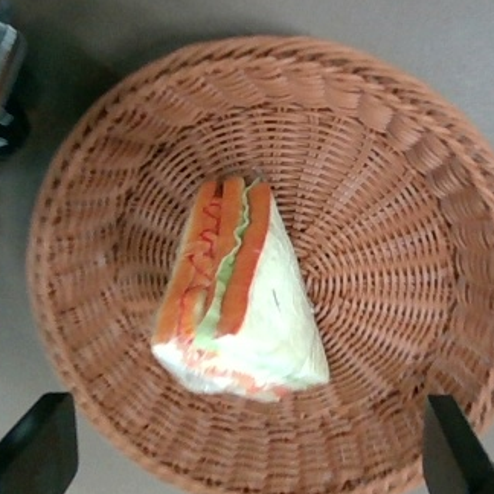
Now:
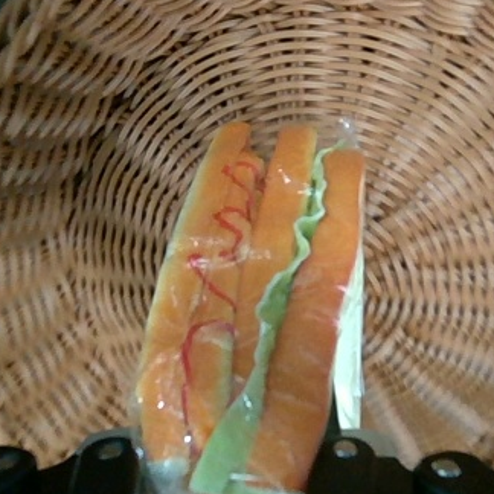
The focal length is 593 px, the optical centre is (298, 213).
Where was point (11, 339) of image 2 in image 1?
[96, 359]
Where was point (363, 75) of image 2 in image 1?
[273, 144]
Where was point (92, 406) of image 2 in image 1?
[156, 394]
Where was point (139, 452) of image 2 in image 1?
on the gripper
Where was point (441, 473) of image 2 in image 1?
on the gripper
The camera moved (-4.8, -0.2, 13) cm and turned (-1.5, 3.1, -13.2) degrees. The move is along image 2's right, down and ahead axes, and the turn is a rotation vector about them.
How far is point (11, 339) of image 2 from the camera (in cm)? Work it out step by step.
In image 1: (96, 359)
Lens distortion: small
With the camera's turn undone = (96, 359) rotated by (1.5, -3.1, 13.2) degrees = (34, 291)
Shift in y = 291 - 339 = -48 px
Pixels from centre = 291 - 213 = 78 px
Depth = (focal length * move down - pixels from centre * move ahead) / shift = (593 * (-0.2) - 78 * 13) / (-48) = (-118.6 - 1014) / (-48) = -1132.6 / (-48) = 23.6 cm
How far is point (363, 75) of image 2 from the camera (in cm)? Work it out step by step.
In image 1: (273, 144)
Lens distortion: small
With the camera's turn undone = (273, 144) rotated by (1.5, -3.1, 13.2) degrees = (259, 121)
Shift in x = 259 - 363 = -104 px
Pixels from centre = 259 - 298 = -39 px
Depth = (focal length * move right - pixels from centre * move ahead) / shift = (593 * (-4.8) - (-39) * 13) / (-104) = (-2846.4 - (-507)) / (-104) = -2339.4 / (-104) = 22.5 cm
